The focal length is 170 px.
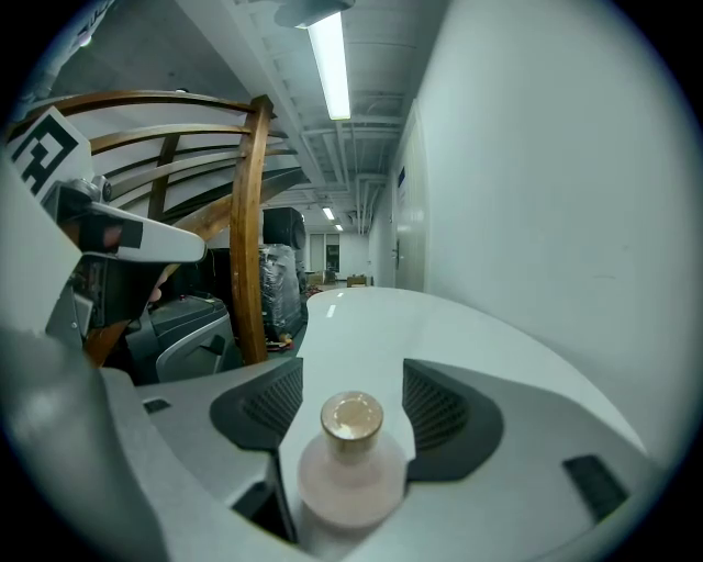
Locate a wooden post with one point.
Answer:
(249, 232)

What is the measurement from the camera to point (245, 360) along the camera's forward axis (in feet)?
3.414

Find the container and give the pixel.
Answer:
(348, 461)

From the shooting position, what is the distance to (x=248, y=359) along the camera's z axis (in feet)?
3.402
